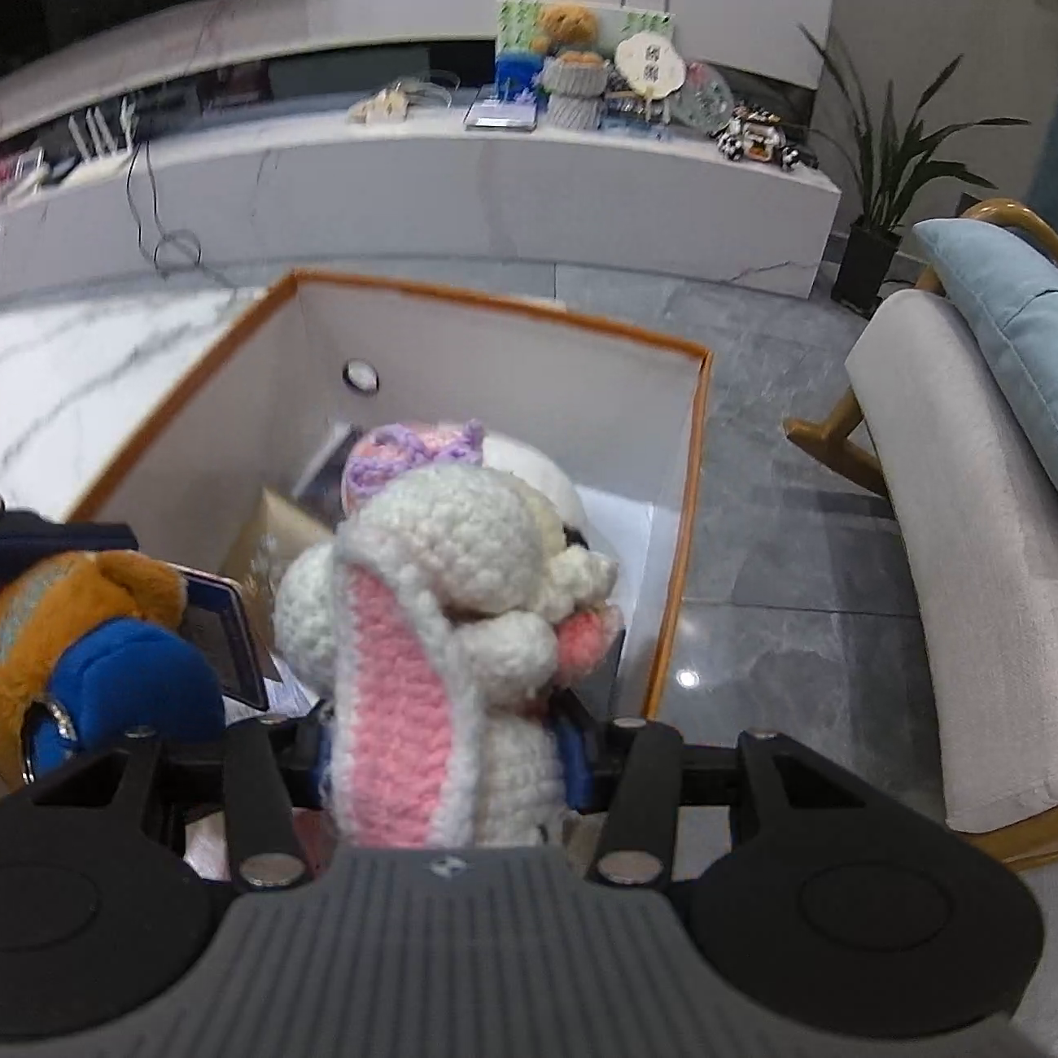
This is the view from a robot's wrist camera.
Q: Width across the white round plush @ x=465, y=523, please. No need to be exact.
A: Somewhere near 3 centimeters.
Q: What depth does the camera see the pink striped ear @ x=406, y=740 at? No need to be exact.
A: That's 9 centimeters.
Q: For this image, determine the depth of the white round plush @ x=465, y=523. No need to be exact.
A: It's roughly 10 centimeters from the lens.
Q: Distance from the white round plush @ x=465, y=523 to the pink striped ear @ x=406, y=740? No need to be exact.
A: It comes to 3 centimeters.
